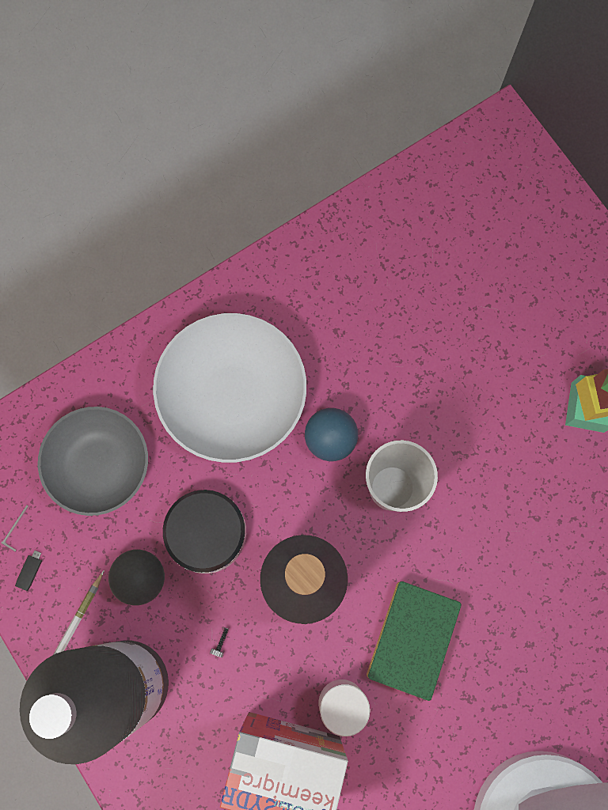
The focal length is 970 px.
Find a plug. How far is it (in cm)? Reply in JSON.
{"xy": [28, 571], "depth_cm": 101.3}
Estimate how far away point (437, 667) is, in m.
0.976
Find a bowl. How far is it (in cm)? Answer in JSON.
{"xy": [229, 387], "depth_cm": 105.8}
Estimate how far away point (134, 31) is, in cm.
195.5
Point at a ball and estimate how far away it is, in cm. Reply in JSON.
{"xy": [136, 577], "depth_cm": 96.3}
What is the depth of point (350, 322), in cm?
107.8
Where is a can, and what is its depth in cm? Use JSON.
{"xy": [204, 531], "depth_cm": 99.4}
